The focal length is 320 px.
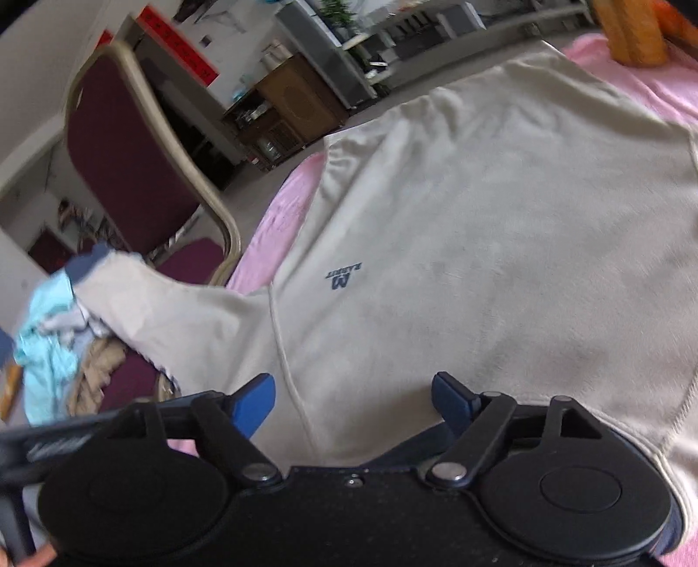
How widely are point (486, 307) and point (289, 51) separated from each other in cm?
235.3

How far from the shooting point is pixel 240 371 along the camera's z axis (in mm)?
250

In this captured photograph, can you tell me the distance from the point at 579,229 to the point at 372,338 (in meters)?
0.14

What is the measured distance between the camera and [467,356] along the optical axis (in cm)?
15.3

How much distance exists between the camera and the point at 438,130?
1.033 ft

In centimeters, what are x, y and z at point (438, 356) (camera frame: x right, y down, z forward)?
(4.3, 2.8, 16.2)

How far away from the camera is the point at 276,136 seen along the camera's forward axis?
212.3 cm

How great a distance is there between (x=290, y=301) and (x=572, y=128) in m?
0.28

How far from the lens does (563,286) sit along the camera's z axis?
139 mm

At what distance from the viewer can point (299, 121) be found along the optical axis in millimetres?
1976

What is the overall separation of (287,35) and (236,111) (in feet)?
2.32

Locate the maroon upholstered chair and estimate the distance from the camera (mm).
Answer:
(127, 162), 456 mm

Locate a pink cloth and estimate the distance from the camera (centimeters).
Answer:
[279,226], 41.9 centimeters

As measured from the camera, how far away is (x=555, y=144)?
19.7 centimetres

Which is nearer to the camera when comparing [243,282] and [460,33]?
[243,282]

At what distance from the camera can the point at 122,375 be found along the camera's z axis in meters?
0.34

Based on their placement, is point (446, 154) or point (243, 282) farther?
point (243, 282)

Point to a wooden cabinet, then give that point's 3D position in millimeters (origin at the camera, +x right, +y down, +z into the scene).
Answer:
(296,108), at (-397, -1308, 1898)

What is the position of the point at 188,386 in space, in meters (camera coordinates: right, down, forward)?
(-0.172, 0.086, 0.296)

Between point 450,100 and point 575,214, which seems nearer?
point 575,214
